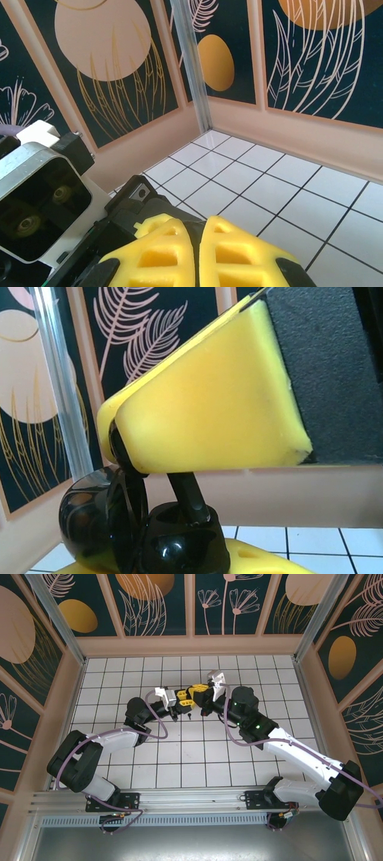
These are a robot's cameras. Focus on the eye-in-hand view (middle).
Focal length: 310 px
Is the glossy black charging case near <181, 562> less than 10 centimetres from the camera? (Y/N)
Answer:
Y.
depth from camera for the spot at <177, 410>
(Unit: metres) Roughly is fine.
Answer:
0.06 metres.
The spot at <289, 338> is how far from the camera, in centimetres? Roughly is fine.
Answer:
6 centimetres.
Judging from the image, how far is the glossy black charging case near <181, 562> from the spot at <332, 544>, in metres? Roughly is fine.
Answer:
0.58 metres.
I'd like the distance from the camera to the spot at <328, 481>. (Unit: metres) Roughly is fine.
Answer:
0.67 metres.
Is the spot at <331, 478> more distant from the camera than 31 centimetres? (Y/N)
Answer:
Y.
